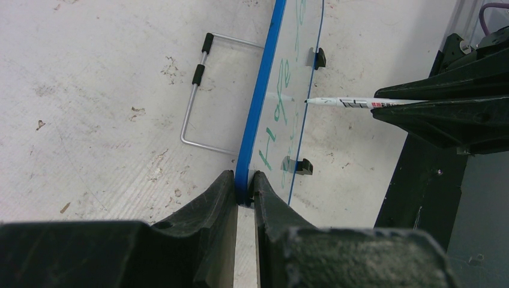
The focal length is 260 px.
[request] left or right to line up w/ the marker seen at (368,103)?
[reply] My answer: right.
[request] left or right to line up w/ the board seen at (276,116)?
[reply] My answer: right.
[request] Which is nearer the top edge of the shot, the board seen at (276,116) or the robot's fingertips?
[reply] The board seen at (276,116) is nearer the top of the shot than the robot's fingertips.
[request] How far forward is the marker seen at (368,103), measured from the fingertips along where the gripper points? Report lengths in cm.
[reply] It's 10.8 centimeters.
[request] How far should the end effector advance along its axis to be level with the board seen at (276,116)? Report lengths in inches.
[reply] Still 1.4 inches.
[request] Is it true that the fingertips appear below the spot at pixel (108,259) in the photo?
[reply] No.
